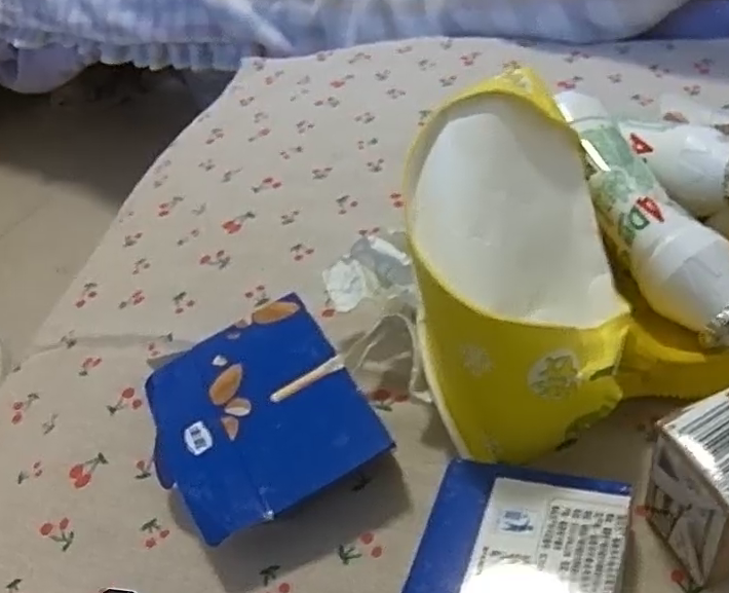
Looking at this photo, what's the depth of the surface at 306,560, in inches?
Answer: It's 9.3 in away.
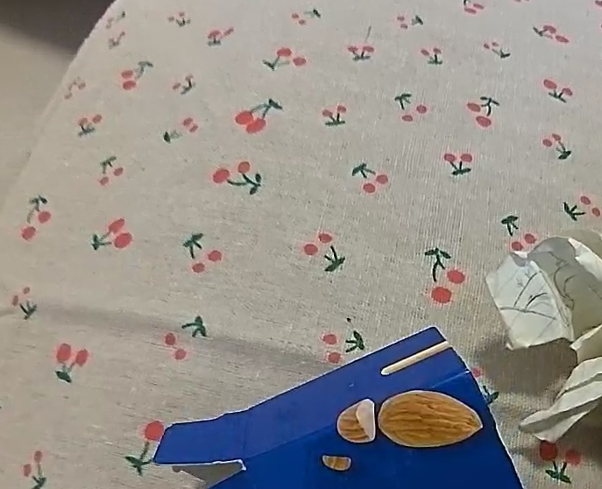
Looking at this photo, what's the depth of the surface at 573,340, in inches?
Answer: It's 5.0 in away.
